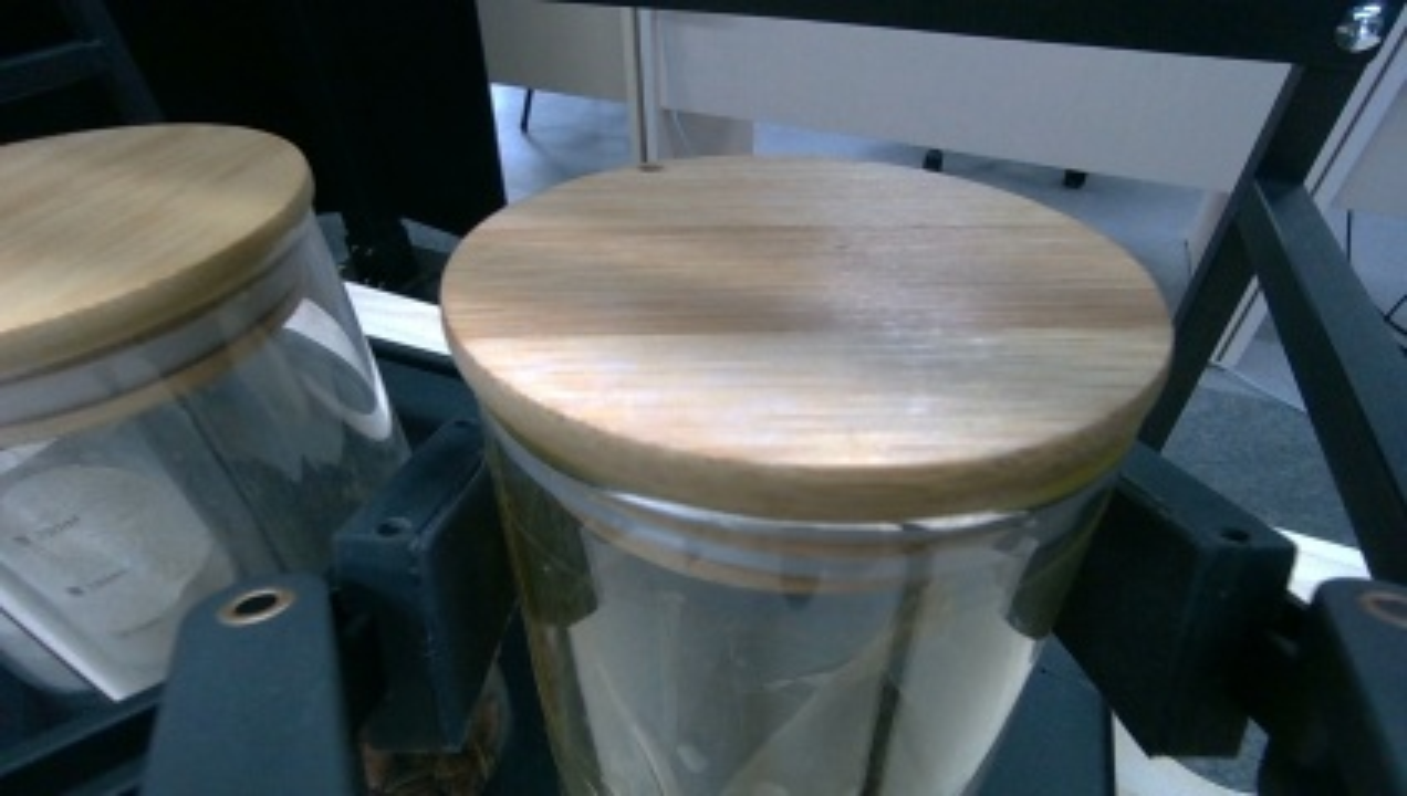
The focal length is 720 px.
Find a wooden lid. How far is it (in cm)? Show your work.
Location: (768, 339)
Opposite edges: (449, 339), (1169, 339)
Size in the image = 1169 − 449 = 720 px
True size ≈ 6.2 cm
Depth = focal length × true size ÷ size in the image = 720 × 6.2 ÷ 720 = 6.2 cm
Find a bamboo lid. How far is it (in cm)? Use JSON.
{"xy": [154, 213], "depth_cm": 9.3}
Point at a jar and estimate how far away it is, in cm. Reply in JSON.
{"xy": [814, 359], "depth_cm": 5.9}
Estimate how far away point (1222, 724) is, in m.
0.07
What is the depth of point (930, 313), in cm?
6.5
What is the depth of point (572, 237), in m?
0.08
